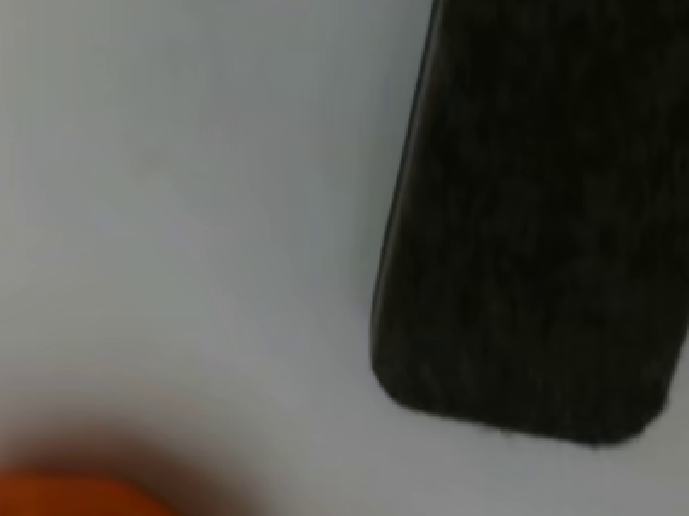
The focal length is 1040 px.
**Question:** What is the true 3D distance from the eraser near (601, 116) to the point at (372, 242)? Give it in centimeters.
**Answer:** 5cm

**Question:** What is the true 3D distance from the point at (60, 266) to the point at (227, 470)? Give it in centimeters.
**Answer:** 6cm

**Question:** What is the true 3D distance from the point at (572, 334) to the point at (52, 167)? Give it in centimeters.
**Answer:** 10cm

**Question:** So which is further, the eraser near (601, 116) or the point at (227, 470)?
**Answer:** The point at (227, 470)

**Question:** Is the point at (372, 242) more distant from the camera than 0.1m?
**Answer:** Yes

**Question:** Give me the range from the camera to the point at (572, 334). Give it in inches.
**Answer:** 7in

